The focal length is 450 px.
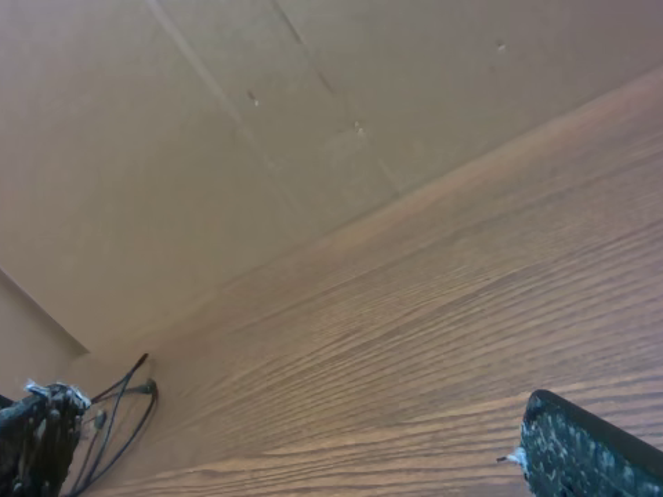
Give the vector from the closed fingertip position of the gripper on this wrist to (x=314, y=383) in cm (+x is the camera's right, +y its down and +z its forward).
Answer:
(-1.1, 9.3, 32.8)

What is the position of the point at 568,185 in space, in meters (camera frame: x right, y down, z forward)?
(0.222, -0.059, 0.431)

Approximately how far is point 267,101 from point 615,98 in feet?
1.362

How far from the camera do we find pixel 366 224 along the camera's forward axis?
636 millimetres

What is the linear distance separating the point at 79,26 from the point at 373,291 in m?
0.540

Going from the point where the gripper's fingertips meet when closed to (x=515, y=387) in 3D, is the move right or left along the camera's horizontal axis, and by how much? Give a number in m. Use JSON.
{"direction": "right", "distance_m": 0.124}

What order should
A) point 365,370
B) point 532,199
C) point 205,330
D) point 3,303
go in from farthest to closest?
point 3,303 > point 205,330 > point 532,199 > point 365,370

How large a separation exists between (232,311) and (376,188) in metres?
0.285

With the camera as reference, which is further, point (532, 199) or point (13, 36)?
point (13, 36)

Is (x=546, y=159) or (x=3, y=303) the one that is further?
(x=3, y=303)

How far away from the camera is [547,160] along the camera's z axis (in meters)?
0.486

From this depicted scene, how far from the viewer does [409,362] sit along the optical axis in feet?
1.214

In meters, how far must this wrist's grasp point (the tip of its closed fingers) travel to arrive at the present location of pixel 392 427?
0.256

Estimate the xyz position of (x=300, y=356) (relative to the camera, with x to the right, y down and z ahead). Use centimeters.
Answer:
(-3.3, 11.4, 47.2)

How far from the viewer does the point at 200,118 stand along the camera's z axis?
64.0 cm

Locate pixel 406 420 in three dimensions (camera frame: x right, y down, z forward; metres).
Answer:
(0.054, 0.124, 0.326)

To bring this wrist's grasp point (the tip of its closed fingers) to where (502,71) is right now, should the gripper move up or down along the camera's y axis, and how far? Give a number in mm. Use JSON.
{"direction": "up", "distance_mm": 245}

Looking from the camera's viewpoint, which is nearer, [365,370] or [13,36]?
[365,370]

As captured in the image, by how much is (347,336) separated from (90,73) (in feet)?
1.751

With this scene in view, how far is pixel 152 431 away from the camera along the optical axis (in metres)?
0.532

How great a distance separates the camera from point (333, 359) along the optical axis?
43.5 centimetres

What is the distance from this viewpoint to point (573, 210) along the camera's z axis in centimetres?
39.9

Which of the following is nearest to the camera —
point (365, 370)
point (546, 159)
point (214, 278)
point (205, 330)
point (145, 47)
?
point (365, 370)

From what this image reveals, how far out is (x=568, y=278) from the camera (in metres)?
0.342

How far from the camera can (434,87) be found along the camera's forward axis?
563 mm

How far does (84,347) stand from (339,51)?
0.862 m

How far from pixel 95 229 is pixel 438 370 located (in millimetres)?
689
